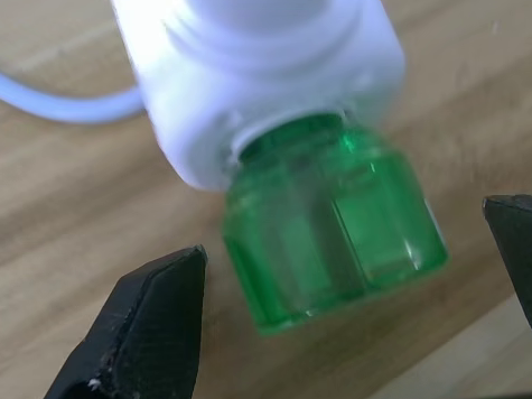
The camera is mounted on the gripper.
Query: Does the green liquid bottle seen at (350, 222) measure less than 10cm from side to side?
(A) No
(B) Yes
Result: B
